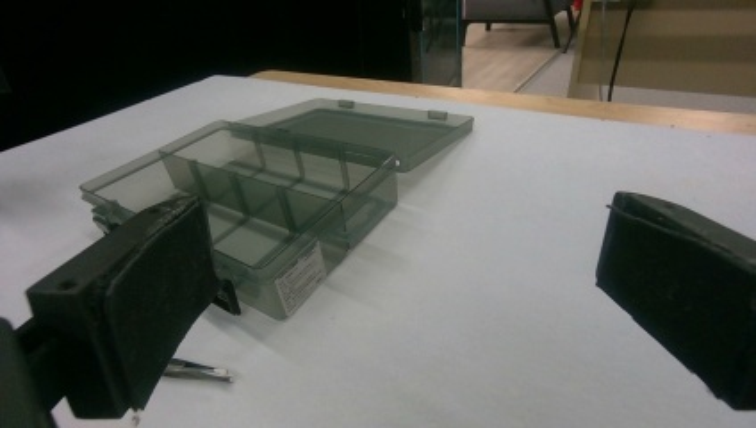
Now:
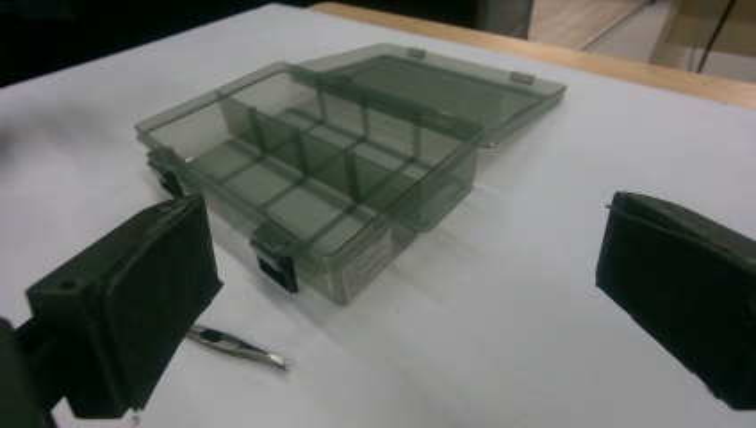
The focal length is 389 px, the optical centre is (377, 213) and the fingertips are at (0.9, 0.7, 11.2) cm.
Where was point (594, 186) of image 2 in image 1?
[507, 195]
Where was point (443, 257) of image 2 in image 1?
[372, 268]
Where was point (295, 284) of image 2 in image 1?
[237, 306]
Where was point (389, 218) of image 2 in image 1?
[315, 234]
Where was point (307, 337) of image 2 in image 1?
[250, 352]
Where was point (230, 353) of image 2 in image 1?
[175, 376]
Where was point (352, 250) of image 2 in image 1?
[282, 263]
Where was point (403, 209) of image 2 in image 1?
[328, 226]
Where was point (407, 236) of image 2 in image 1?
[338, 254]
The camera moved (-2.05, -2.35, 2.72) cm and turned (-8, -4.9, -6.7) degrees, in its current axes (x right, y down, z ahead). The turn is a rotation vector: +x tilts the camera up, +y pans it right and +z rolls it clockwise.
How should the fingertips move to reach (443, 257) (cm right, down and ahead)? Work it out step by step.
In image 1: (372, 268)
Lens distortion: small
With the camera's turn undone = (372, 268) rotated by (8, 4.9, 6.7) degrees = (402, 214)
Disparity in y = 214 - 257 = -43 px
Pixels from centre = 214 - 213 = 1 px
Depth = (focal length × move down - pixels from centre × move ahead) / disparity = (389 × (-2.35) - 1 × 2.72) / (-43) = (-914.15 - 2.72) / (-43) = -916.87 / (-43) = 21.3 cm
Right of the camera = (x - centre x) × depth / focal length = (443 - 377) × 21.3 / 389 = 3.6 cm
Down from the camera = (y - centre y) × depth / focal length = (257 - 213) × 21.3 / 389 = 2.4 cm
From the fingertips = (right, down, depth) - fingertips = (3.6, 2.4, 21.3) - (0.9, 0.7, 11.2) = (2.7, 1.7, 10.1) cm
Would the fingertips close on that exact spot? no
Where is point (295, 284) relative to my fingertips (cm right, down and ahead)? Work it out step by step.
In image 1: (237, 306)
Lens distortion: small
With the camera's turn undone = (237, 306) rotated by (8, 4.9, 6.7) degrees = (270, 234)
Disparity in y = 234 - 284 = -50 px
Pixels from centre = 234 - 213 = 21 px
Depth = (focal length × move down - pixels from centre × move ahead) / disparity = (389 × (-2.35) - 21 × 2.72) / (-50) = (-914.15 - 57.12) / (-50) = -971.27 / (-50) = 19.4 cm
Right of the camera = (x - centre x) × depth / focal length = (295 - 377) × 19.4 / 389 = -4.1 cm
Down from the camera = (y - centre y) × depth / focal length = (284 - 213) × 19.4 / 389 = 3.5 cm
From the fingertips = (right, down, depth) - fingertips = (-4.1, 3.5, 19.4) - (0.9, 0.7, 11.2) = (-5.0, 2.8, 8.2) cm
Would the fingertips close on that exact spot? no
